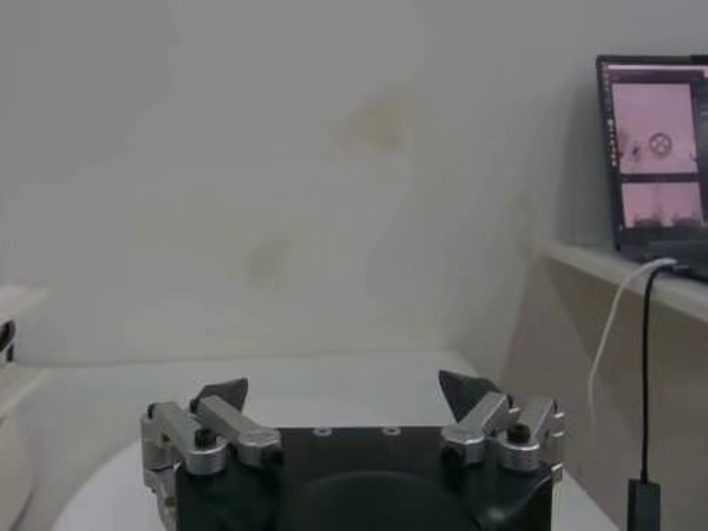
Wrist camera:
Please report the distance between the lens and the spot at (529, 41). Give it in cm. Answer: 64.9cm
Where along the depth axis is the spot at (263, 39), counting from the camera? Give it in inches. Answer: 23.0in
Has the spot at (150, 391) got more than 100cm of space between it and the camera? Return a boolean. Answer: false
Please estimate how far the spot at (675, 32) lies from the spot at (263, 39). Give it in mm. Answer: 567mm
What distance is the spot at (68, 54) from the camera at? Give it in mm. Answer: 547mm
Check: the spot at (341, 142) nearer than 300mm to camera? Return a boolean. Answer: false
